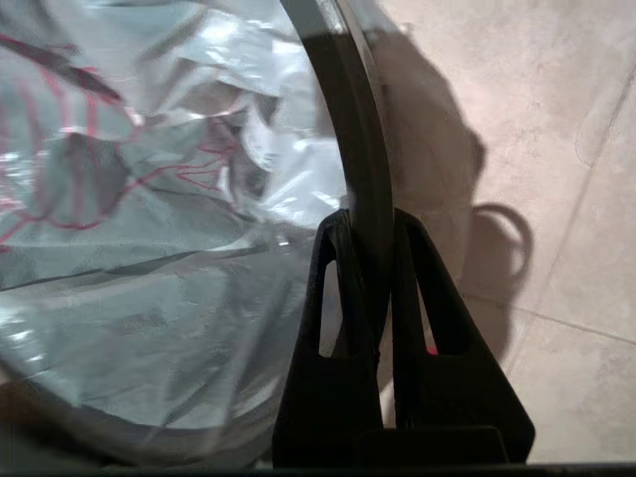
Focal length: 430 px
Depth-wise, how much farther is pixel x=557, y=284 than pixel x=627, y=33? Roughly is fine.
Approx. 7 centimetres
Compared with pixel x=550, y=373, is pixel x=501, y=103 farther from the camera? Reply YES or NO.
NO
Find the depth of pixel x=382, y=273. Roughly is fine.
Approx. 11 centimetres
